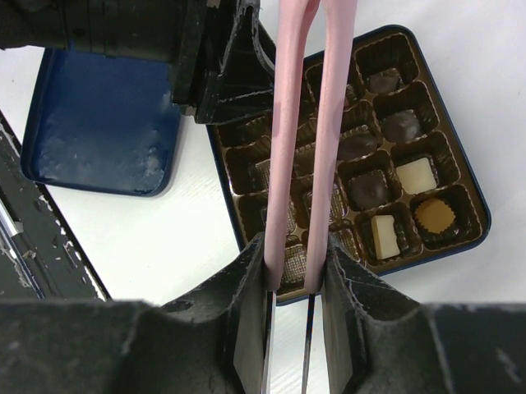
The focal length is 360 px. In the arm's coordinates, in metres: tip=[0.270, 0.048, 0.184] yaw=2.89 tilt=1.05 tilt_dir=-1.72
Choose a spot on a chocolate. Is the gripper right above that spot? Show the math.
Chocolate: at (400, 125)
Going straight down, the gripper lands at: (294, 238)
Offset right in the picture ≈ 0.062 m
Offset up in the picture ≈ 0.101 m
Picture right, in the arm's axes = (cos(yaw), sin(yaw)) = (cos(2.89), sin(2.89)) = (-0.969, 0.249)
Picture up, in the arm's axes = (-sin(yaw), cos(yaw)) = (-0.249, -0.969)
Move = offset right × picture right + offset up × picture up = 0.062 × (-0.969, 0.249) + 0.101 × (-0.249, -0.969) = (-0.085, -0.082) m
Goal = tip + move = (0.270, 0.048) + (-0.085, -0.082) = (0.185, -0.034) m
Distance to move = √((-0.085)² + (-0.082)²) = 0.118 m
Lined up (within 0.02 m)? 0.118 ≥ 0.02, so no
